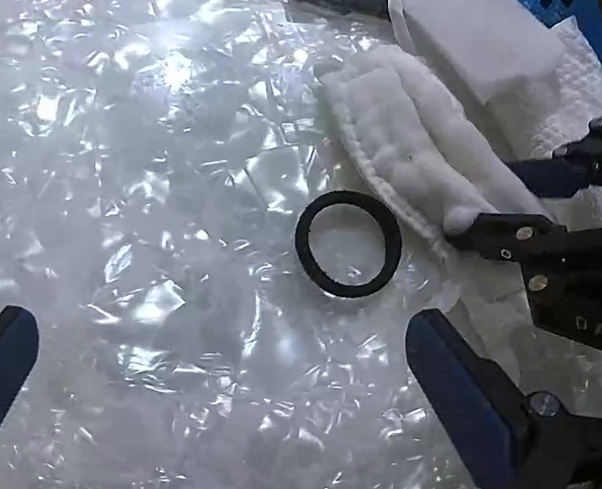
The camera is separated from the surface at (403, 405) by 17.8 centimetres.
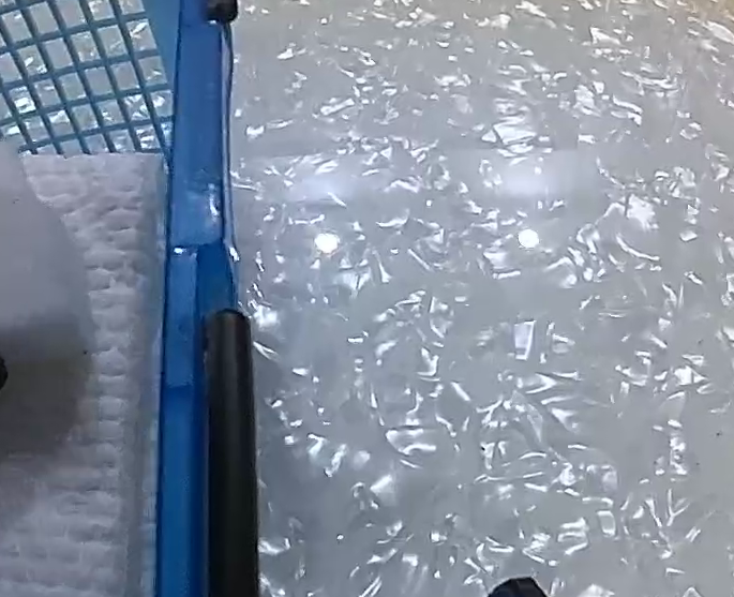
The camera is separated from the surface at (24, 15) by 21.3 centimetres.
